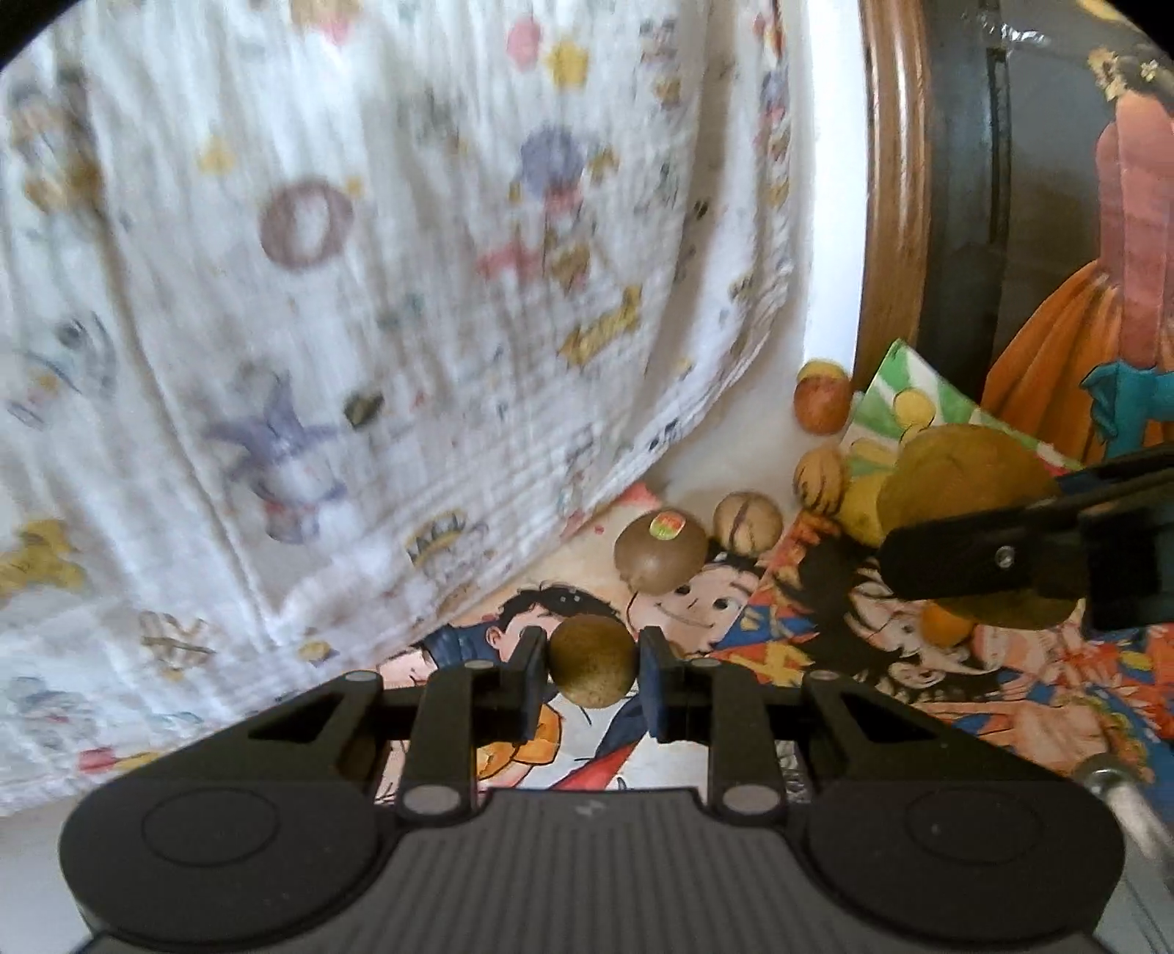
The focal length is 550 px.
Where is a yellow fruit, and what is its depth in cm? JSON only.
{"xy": [858, 518], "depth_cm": 36.7}
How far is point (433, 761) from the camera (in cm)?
6.8
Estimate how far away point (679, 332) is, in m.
0.378
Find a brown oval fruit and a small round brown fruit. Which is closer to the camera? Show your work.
Brown oval fruit: at (593, 657), depth ≈ 14.0 cm
Small round brown fruit: at (748, 521), depth ≈ 36.4 cm
Comparison: 14.0 < 36.4
Answer: brown oval fruit
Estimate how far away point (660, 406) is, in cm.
38.8
